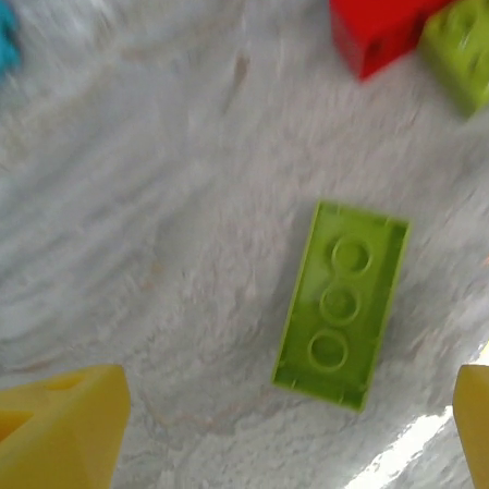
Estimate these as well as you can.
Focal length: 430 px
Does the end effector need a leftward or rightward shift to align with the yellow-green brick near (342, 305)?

Right

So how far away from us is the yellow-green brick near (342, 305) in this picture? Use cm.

14.1 cm

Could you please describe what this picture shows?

A green toy brick lies upside down on a grey, marbled surface between two yellow gripper fingers, with a red brick and another green brick at the top right and a bit of something blue at the top left.

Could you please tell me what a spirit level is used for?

A spirit level is used to check whether a surface is perfectly horizontal or vertical.

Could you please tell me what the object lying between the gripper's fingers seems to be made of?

Plastic

